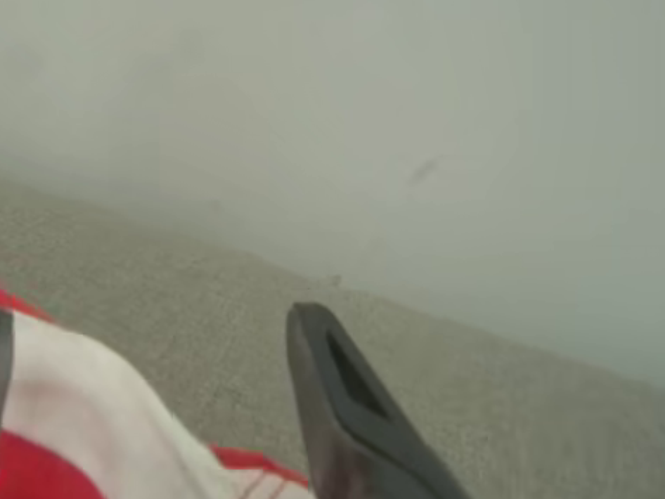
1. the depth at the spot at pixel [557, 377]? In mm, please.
271
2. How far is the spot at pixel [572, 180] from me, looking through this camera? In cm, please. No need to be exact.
39
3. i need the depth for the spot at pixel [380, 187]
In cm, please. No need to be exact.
42
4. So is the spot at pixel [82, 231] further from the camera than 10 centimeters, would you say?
yes
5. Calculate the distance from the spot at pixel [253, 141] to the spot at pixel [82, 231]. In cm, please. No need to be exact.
16
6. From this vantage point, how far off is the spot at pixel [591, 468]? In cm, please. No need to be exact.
23
